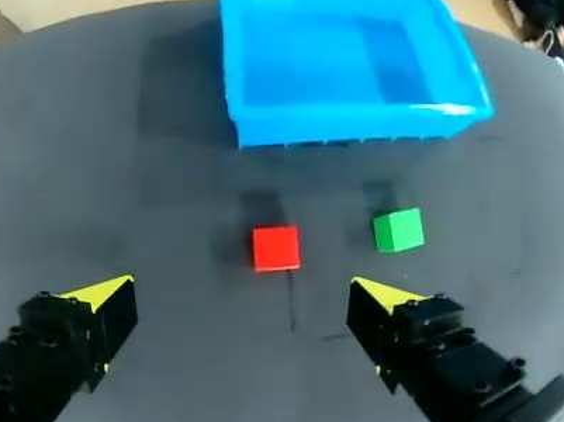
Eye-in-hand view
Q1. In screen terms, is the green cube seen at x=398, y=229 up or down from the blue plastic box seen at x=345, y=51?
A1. down

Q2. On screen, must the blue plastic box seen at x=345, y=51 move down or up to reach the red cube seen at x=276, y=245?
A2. down

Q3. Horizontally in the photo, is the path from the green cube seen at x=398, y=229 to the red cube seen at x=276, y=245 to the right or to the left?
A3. left

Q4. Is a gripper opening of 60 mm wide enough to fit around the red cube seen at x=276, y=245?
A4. yes

